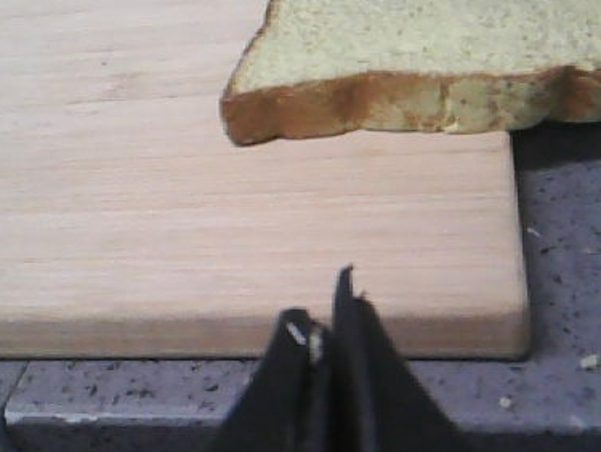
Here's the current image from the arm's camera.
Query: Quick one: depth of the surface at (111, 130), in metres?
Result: About 0.275 meters.
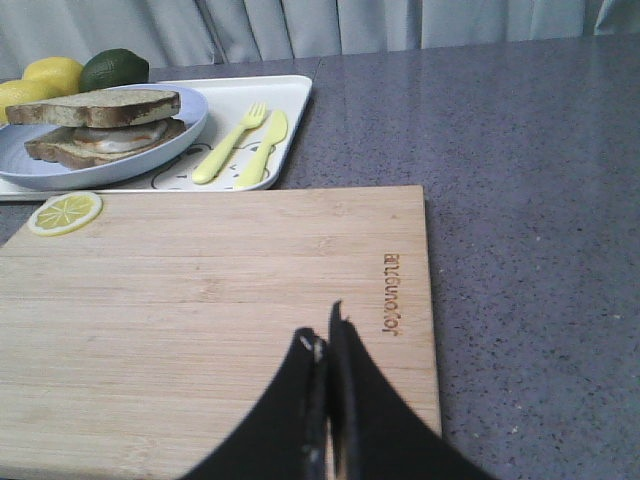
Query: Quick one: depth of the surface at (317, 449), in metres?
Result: About 0.070 meters.
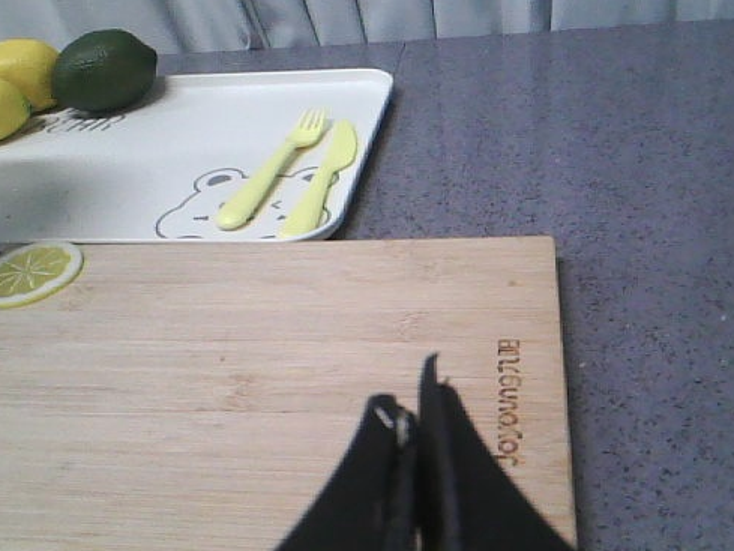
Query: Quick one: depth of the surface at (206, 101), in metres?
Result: About 0.649 meters.
